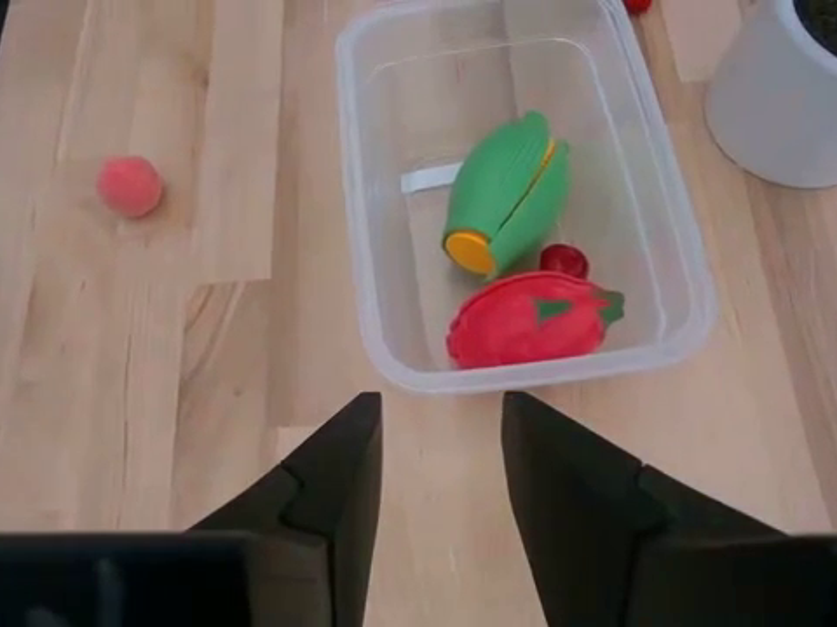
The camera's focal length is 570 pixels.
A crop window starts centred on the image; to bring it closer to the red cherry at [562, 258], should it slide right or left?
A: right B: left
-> A
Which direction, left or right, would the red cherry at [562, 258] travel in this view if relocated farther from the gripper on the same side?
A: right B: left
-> A
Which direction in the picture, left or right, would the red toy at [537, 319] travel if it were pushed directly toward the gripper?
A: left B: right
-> A
